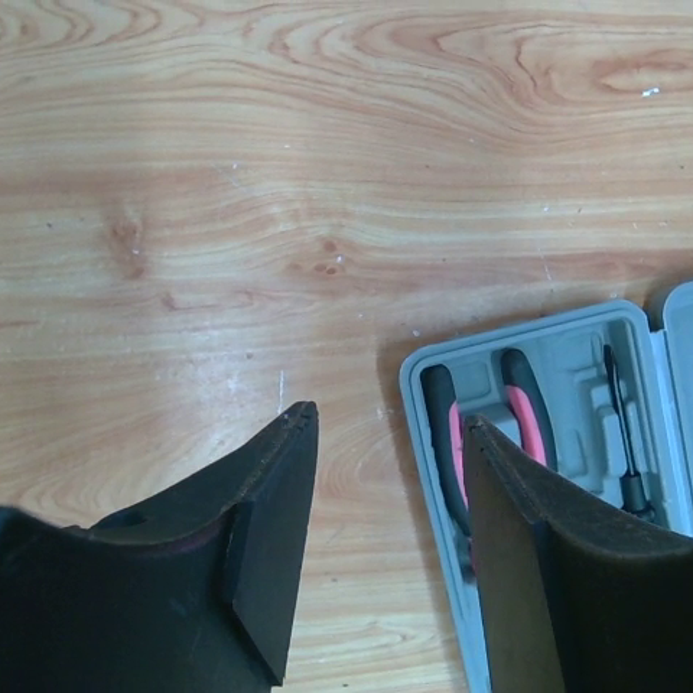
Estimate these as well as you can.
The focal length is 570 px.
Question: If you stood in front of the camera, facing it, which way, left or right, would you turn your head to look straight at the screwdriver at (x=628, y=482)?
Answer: Left

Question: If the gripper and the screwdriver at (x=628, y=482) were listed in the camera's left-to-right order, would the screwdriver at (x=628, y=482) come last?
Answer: Yes

